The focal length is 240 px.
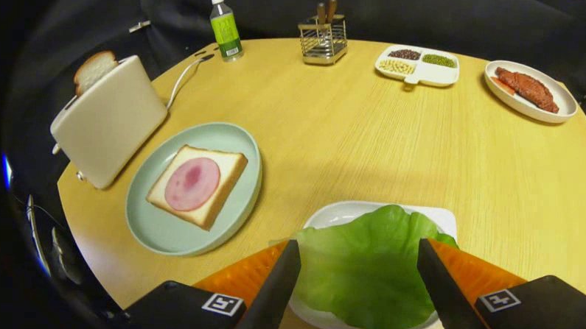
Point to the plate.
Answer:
[159,230]

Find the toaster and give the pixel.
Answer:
(107,119)

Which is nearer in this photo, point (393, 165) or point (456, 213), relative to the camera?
point (456, 213)

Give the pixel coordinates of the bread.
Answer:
[197, 185]

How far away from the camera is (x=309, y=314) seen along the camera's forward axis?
5.62 inches

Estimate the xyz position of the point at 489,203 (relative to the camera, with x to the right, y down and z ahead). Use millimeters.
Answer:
(192, 50, 181)

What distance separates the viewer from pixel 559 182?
15.6cm

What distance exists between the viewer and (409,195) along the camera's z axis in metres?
0.217

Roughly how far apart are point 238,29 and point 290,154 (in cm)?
71.4

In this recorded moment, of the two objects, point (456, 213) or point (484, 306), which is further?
point (456, 213)

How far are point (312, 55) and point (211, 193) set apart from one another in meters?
0.379

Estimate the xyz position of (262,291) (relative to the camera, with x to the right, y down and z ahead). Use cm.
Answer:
(-1.8, 6.5, 9.6)

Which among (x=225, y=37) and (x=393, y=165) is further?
(x=225, y=37)

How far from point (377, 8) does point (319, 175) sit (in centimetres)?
55.0

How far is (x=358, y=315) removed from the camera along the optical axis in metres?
0.128

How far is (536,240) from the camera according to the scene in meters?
0.132

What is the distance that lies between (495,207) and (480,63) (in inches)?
16.94

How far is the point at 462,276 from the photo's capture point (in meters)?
0.082

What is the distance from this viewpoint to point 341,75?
42.1cm

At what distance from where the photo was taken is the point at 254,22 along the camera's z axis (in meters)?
0.677

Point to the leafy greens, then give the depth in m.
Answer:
(365,266), 0.150 m
